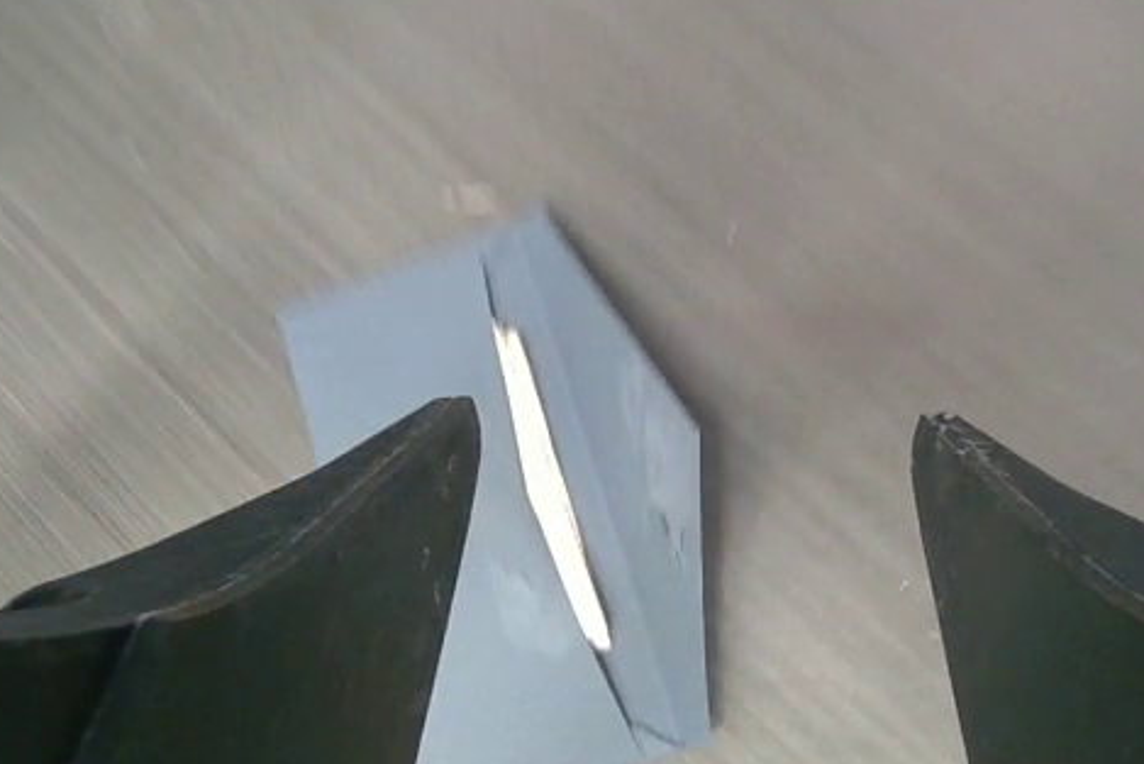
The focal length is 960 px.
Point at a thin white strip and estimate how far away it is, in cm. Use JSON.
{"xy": [535, 438], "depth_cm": 39.3}
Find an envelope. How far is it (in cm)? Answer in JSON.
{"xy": [535, 709], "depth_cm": 37.9}
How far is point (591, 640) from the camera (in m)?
0.380
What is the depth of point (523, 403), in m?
0.395
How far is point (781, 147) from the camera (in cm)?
39.7
